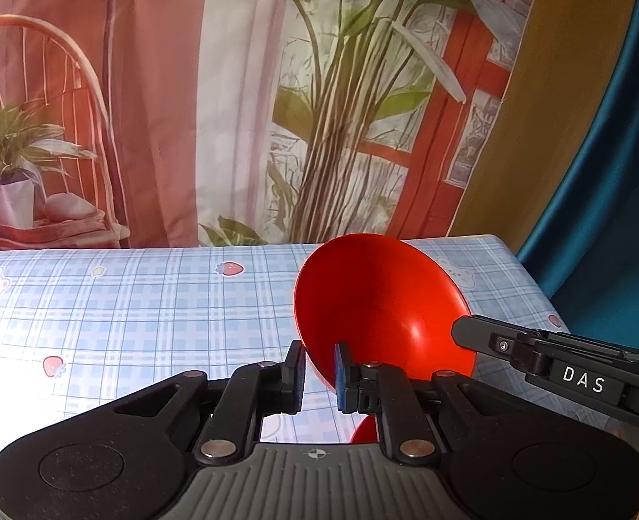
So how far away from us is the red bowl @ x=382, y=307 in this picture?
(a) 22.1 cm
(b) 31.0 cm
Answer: (a) 22.1 cm
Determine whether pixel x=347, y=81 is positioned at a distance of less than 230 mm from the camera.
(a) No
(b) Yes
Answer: (a) No
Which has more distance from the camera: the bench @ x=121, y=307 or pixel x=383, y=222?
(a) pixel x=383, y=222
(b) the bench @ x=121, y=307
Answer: (a) pixel x=383, y=222
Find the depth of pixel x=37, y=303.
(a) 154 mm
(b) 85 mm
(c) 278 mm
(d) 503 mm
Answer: (c) 278 mm
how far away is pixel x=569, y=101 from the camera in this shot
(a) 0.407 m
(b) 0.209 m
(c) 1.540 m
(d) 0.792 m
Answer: (a) 0.407 m
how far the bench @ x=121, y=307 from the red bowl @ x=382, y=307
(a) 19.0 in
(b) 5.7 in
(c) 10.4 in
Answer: (c) 10.4 in
